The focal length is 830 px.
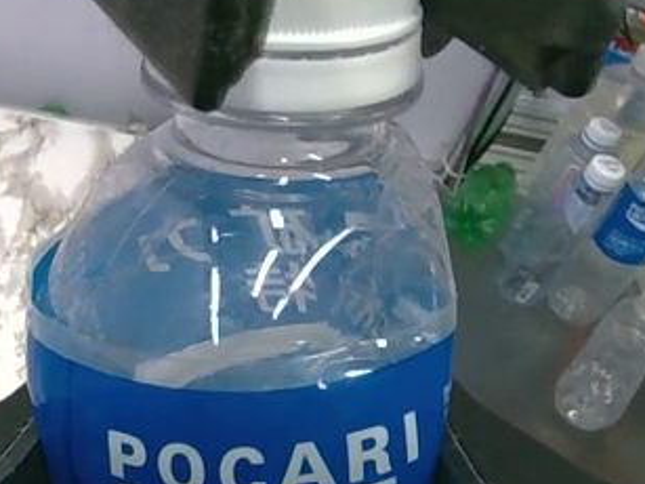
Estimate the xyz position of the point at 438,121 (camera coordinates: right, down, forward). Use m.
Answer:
(0.129, -0.136, 0.936)

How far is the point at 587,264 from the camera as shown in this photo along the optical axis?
833mm

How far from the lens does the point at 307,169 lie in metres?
0.093

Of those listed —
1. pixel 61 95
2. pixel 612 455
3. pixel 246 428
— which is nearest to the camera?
pixel 246 428

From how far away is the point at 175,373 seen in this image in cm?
8.4

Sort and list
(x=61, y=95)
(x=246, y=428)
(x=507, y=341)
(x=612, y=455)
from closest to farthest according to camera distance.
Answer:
(x=246, y=428) < (x=612, y=455) < (x=507, y=341) < (x=61, y=95)

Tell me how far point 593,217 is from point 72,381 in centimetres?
77.0

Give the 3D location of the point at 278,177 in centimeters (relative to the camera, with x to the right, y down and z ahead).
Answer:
(-0.5, -0.7, 9.2)

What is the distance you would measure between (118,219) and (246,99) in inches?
0.86

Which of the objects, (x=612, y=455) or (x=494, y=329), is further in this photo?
(x=494, y=329)

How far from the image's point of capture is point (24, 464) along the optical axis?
0.088 meters

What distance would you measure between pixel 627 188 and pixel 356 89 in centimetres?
75.1

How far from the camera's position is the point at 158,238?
3.58 inches

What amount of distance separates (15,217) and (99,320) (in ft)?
2.321

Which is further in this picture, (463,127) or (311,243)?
(463,127)

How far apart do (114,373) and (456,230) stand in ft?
2.747

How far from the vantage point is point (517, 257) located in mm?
869

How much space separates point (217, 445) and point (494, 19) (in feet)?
0.173

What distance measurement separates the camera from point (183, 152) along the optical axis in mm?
95

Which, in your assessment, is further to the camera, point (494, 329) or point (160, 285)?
point (494, 329)

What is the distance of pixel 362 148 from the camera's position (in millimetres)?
95

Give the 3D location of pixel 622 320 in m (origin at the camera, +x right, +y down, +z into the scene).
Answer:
(0.301, 0.079, 0.837)

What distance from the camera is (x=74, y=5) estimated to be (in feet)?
2.676
